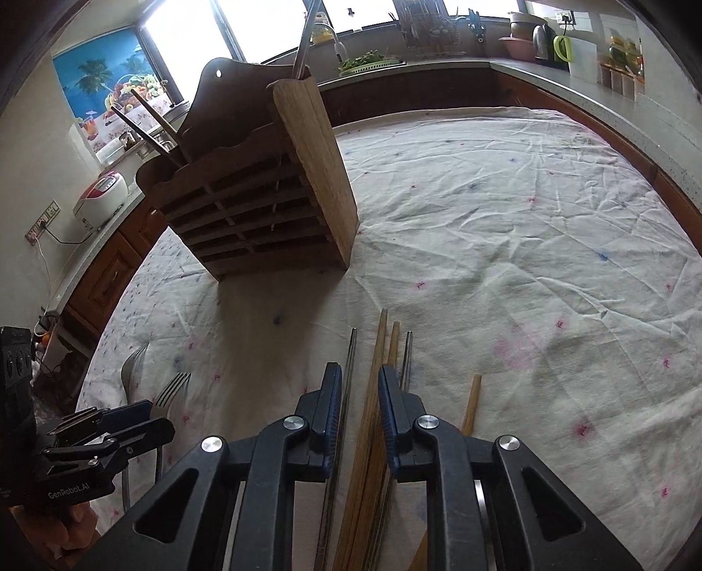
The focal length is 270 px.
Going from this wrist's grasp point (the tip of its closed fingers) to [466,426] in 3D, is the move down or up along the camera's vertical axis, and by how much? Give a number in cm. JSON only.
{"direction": "down", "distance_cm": 2.4}

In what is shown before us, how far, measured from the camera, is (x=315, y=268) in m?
0.213

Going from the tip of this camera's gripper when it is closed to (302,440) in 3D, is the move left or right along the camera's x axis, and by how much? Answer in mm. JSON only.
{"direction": "left", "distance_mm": 17}

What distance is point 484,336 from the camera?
5.49 inches

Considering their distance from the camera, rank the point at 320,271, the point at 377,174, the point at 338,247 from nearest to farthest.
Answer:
the point at 338,247
the point at 320,271
the point at 377,174

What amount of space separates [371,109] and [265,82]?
108.1 centimetres

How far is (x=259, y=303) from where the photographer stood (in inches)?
8.14

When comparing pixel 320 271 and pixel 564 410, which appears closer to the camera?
pixel 564 410

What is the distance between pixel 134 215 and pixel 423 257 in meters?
1.197

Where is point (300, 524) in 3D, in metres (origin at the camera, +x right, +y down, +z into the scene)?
(-0.029, 0.116, 0.103)

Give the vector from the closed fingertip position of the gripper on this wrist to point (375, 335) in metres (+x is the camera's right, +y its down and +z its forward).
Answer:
(0.010, -0.016, 0.031)

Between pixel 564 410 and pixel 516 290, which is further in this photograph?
pixel 516 290

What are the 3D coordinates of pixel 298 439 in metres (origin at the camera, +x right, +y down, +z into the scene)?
(-0.017, 0.040, 0.070)

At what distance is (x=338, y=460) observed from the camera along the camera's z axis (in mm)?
122

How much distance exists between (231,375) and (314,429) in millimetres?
127

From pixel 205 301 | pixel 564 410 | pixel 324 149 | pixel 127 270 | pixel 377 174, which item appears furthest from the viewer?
pixel 127 270

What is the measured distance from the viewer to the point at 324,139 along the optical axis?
161 mm

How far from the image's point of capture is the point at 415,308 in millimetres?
164

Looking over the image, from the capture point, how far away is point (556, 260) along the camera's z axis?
0.151 meters

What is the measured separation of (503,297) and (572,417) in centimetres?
8.4

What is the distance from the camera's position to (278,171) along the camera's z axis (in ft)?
0.465

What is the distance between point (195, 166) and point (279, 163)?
6.3 centimetres

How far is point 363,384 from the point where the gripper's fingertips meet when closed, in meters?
0.018

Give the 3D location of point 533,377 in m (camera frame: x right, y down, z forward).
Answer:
(0.093, 0.040, 0.116)

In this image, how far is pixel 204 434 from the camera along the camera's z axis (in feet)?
0.487

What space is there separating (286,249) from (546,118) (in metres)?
0.461
